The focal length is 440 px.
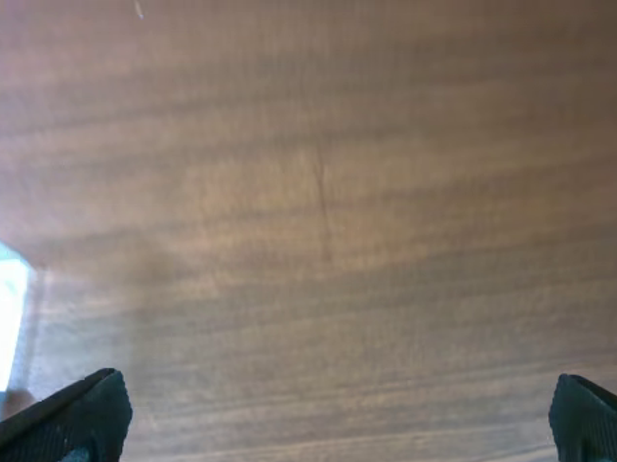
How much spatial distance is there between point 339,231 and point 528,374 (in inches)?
5.64

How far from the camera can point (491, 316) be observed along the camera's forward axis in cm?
25.9

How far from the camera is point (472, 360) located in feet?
0.814

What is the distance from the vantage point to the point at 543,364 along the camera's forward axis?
244 millimetres

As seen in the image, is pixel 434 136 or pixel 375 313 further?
pixel 434 136

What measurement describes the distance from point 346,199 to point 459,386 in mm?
139

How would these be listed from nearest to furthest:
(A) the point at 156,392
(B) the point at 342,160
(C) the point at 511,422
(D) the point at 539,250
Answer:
(C) the point at 511,422, (A) the point at 156,392, (D) the point at 539,250, (B) the point at 342,160

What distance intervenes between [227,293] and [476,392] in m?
0.159

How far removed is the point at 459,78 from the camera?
346 mm

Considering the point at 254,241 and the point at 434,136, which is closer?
the point at 254,241

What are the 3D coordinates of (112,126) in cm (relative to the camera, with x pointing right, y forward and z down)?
(-14.9, 34.2, -7.9)

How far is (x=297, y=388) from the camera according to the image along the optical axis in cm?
24.8

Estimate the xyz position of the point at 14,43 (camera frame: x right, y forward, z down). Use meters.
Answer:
(-0.251, 0.390, -0.161)

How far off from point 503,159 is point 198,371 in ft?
0.824

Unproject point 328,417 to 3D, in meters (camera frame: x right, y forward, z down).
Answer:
(0.011, 0.240, 0.103)

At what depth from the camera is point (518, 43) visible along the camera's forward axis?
0.361 meters

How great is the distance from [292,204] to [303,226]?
0.73 inches

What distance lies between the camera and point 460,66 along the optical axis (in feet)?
1.156

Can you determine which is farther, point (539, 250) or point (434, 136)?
point (434, 136)

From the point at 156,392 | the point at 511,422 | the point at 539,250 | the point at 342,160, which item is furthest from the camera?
the point at 342,160

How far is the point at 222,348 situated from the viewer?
0.261 meters

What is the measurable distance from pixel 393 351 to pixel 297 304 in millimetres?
64

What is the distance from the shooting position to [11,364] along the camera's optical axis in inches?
10.43
